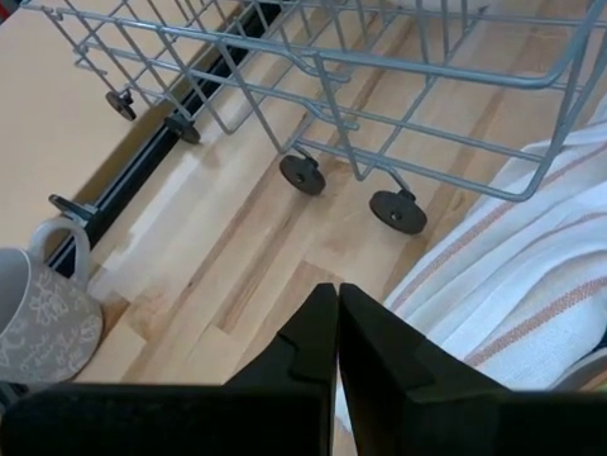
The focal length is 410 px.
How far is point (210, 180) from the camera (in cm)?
43.2
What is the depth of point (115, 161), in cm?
52.8
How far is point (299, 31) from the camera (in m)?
0.510
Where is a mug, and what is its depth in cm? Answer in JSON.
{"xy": [13, 328], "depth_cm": 29.4}
